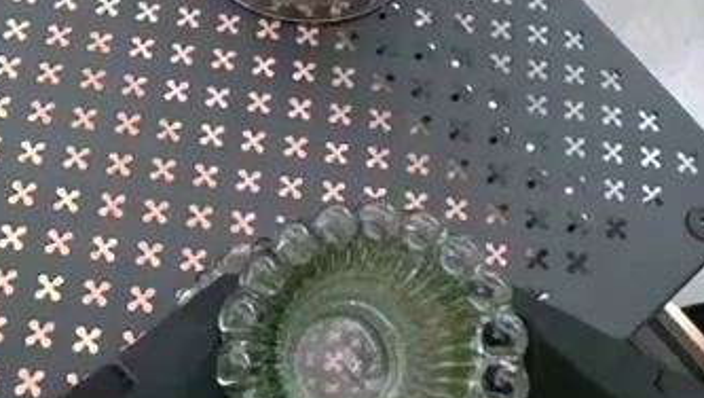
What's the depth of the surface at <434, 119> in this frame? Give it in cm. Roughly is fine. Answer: 19
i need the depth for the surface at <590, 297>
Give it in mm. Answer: 187
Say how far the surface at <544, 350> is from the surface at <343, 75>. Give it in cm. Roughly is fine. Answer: 12
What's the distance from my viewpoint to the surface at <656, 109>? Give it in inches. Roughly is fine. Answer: 8
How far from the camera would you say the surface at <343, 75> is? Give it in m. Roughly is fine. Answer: 0.19
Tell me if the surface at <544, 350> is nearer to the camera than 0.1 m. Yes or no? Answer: Yes.
